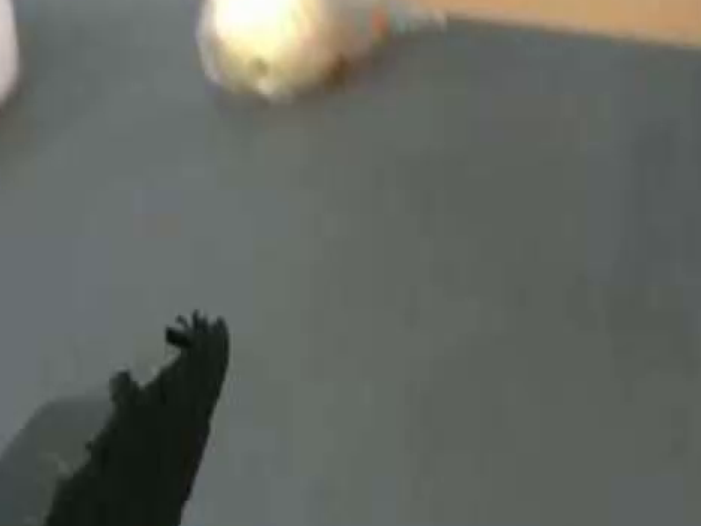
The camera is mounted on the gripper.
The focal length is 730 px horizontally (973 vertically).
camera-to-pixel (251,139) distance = 17 inches
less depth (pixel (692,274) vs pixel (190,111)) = pixel (692,274)
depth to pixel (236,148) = 17 inches
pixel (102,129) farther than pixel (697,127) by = 2 inches
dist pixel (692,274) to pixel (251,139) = 10 inches
